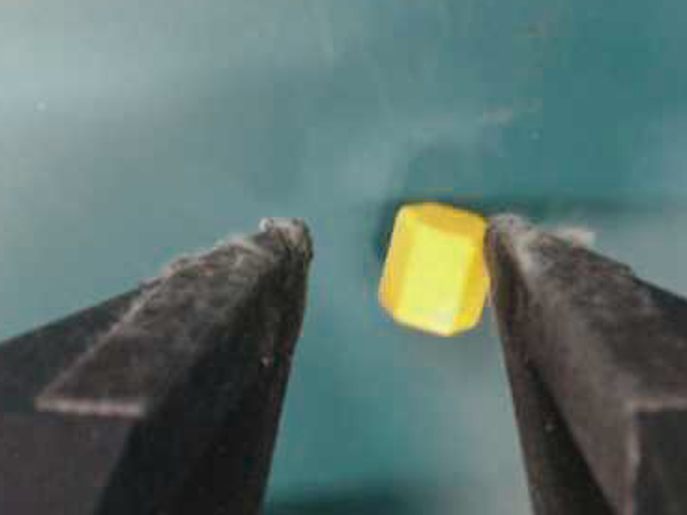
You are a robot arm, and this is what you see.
Prompt: Estimate depth: pixel (51, 147). In cm, please. Tell me briefly.
Response: 20.0 centimeters.

Prompt: Does pixel (601, 178) fall at a range of less than 11 centimeters from the camera?
Response: no

Prompt: What's the distance from my viewpoint to pixel (519, 203)? In cm, please. Tell me briefly.
Response: That's 19.3 centimeters.

Prompt: How far is it from pixel (491, 182) over to pixel (601, 178)? In cm, please. Tell me briefly.
Response: Close to 1.8 centimeters.

Prompt: Estimate depth: pixel (373, 379). In cm, please. Tell me briefly.
Response: The camera is 20.8 centimeters from pixel (373, 379).

Prompt: Distance of pixel (491, 182) from the lens? In cm, please. Tell me briefly.
Response: 19.2 centimeters or so.

